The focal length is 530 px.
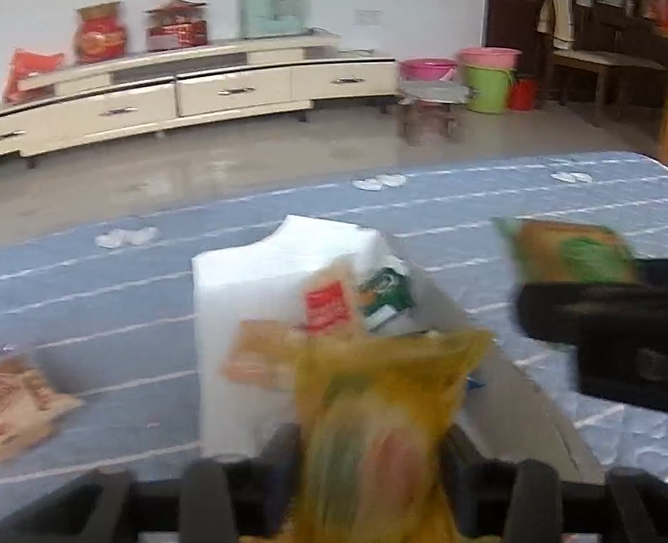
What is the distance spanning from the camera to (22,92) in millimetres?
2181

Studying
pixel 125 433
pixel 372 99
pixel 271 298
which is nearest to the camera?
pixel 125 433

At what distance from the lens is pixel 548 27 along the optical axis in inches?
107.50

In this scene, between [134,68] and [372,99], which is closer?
[134,68]

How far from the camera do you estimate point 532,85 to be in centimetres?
279.6

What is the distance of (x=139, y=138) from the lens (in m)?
2.532

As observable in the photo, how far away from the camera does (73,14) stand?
7.043 ft

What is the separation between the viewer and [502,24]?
277.9 centimetres

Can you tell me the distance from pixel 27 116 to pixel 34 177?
0.971 feet

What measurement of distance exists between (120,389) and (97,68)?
90.20 inches

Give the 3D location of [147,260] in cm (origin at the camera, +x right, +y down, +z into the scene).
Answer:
(-17.1, -1.2, 46.8)

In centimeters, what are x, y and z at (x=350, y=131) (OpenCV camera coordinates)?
(7.1, -66.4, 245.9)

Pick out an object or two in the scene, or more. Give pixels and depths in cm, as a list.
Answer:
- blue quilted table cover (22, 312): 40.5 cm
- white snack box (263, 270): 43.1 cm
- yellow bread packet (383, 454): 10.5 cm

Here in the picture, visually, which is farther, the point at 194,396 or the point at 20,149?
the point at 20,149

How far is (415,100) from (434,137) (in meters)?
0.252

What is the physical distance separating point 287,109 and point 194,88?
467mm

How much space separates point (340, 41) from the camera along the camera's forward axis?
2608 millimetres

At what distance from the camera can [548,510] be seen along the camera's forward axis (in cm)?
7.4
